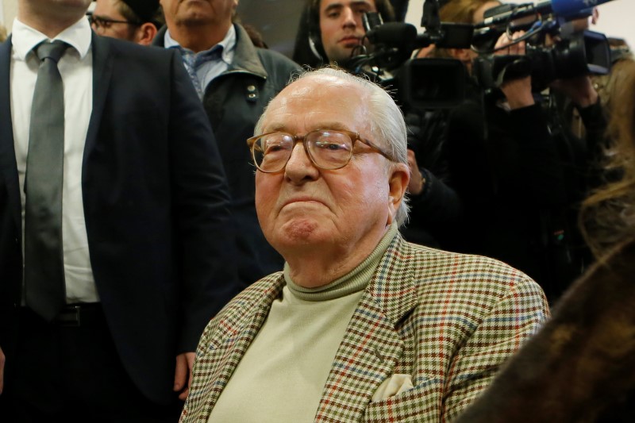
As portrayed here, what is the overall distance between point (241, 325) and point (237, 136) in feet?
3.16

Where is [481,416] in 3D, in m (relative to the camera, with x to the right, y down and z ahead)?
(0.13, 0.17, 0.76)

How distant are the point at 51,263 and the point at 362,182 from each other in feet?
2.87

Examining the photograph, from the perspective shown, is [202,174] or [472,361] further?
[202,174]

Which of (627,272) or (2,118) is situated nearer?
(627,272)

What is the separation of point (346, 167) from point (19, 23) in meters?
1.14

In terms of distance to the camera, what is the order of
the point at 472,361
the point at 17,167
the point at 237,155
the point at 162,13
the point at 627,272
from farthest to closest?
the point at 162,13 → the point at 237,155 → the point at 17,167 → the point at 472,361 → the point at 627,272

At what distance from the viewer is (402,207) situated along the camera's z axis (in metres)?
1.91

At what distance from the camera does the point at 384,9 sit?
10.9 ft

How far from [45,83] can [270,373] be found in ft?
3.47

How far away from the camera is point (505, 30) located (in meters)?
2.86

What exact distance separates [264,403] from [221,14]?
5.19 ft

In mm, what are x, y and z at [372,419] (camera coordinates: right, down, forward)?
(88, 331, 1482)

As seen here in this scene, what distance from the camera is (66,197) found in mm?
2273

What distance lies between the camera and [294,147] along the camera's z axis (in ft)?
5.87

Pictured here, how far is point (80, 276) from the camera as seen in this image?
225cm

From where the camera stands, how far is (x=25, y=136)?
2.31m

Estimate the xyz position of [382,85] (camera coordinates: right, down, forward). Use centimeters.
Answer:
(20, -38, 283)

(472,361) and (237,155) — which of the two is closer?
(472,361)

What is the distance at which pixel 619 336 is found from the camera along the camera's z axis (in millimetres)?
729

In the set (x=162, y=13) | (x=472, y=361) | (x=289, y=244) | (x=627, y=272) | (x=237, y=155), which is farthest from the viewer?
(x=162, y=13)

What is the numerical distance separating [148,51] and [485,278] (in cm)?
133

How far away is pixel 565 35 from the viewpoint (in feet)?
9.05
